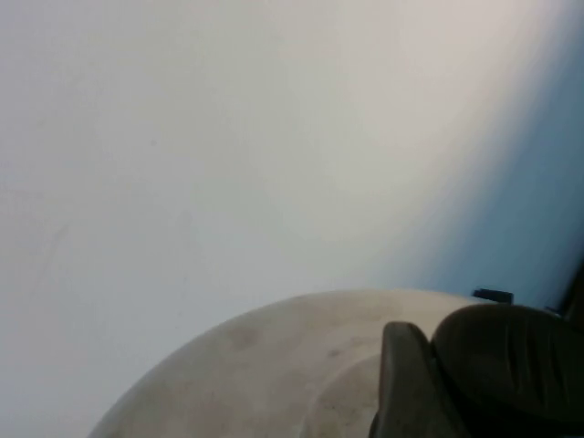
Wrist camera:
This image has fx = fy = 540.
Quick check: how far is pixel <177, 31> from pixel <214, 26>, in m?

0.027 m

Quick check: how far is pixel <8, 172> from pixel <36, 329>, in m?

0.116 m

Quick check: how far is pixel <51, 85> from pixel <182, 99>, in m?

0.084 m

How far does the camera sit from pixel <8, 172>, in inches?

13.6 in

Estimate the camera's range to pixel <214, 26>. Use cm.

38.1 cm

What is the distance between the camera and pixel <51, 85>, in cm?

34.2 cm

